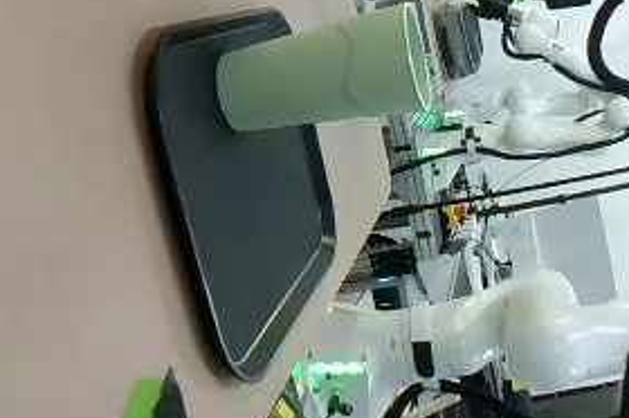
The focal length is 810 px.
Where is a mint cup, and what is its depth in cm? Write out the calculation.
Location: (362, 68)
Endpoints: (316, 30), (328, 119)
Span in pixels = √((328 − 316)² + (119 − 30)²) = 90 px
Real span ≈ 6.9 cm
Distance from the camera = focal length × real span ÷ span in pixels = 810 × 6.9 ÷ 90 = 62.1 cm
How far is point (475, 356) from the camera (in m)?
1.086
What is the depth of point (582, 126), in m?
2.555
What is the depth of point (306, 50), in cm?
61.4
